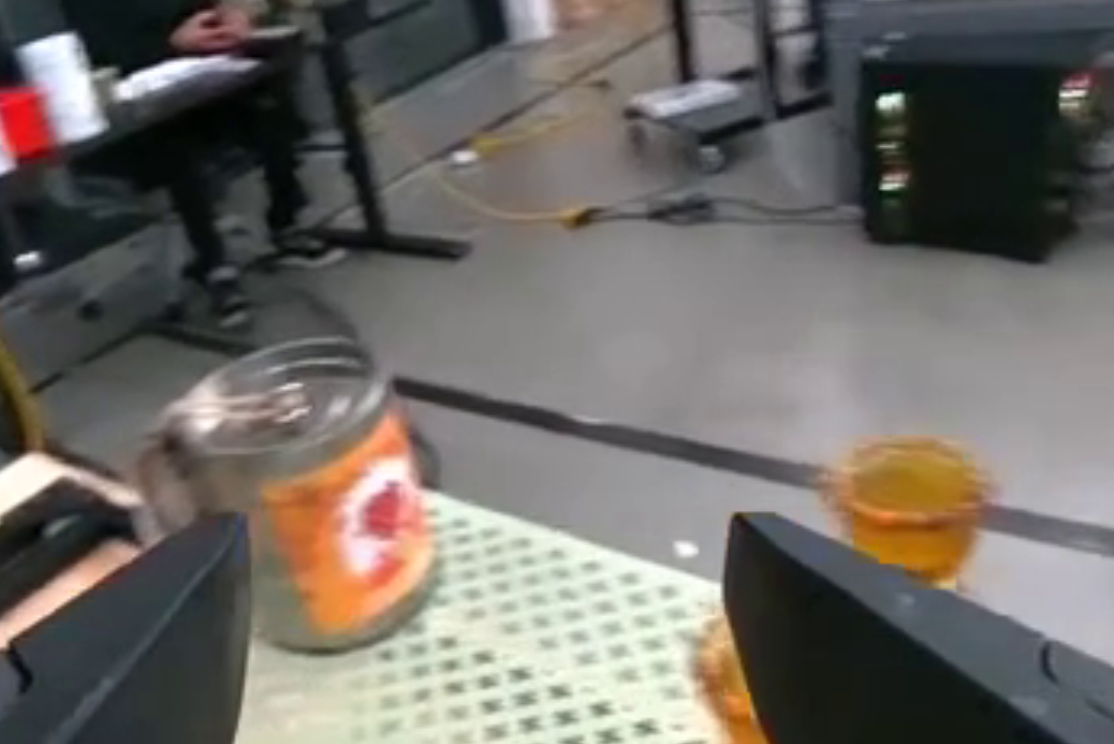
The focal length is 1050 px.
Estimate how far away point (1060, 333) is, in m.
2.143
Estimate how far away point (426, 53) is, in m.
5.028
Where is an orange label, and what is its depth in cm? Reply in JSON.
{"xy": [342, 510], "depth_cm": 35.2}
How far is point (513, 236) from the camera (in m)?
3.283
